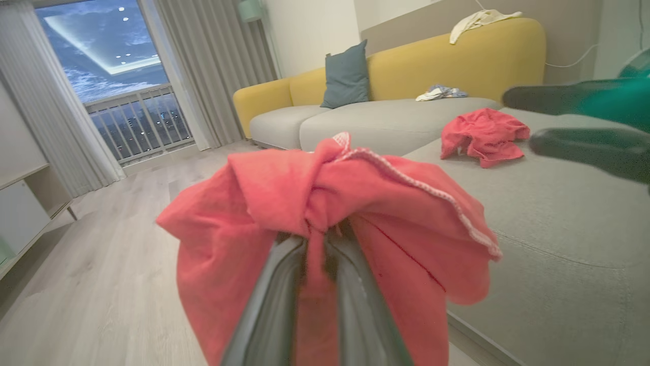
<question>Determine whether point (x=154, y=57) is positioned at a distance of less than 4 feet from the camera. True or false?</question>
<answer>false</answer>
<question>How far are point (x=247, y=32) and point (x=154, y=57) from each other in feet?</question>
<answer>4.3</answer>
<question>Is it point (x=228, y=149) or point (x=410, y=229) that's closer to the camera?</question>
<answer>point (x=410, y=229)</answer>
